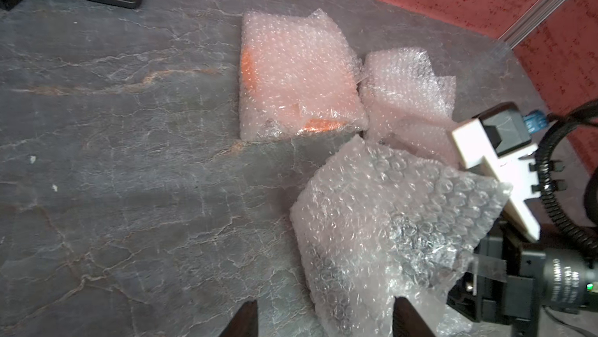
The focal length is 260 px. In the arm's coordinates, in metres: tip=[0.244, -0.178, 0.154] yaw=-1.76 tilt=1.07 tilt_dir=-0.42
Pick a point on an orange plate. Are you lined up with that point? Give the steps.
Orange plate: pixel (324, 125)
Going straight down, the gripper lands at: (255, 324)
Offset right in the image ≈ 0.048 m
Offset up in the image ≈ 0.185 m
Image right, in the arm's axes = (cos(yaw), sin(yaw)) = (cos(-1.76), sin(-1.76)) = (-0.188, -0.982)
Image up, in the arm's axes = (-sin(yaw), cos(yaw)) = (0.982, -0.188)
Move = offset right × image right + offset up × image up = 0.048 × (-0.188, -0.982) + 0.185 × (0.982, -0.188) = (0.173, -0.082) m
New position = tip + move = (0.244, -0.178) + (0.173, -0.082) = (0.417, -0.260) m
Length of the move = √(0.173² + (-0.082)²) = 0.191 m
Lined up (within 0.02 m)? 0.191 ≥ 0.02, so no
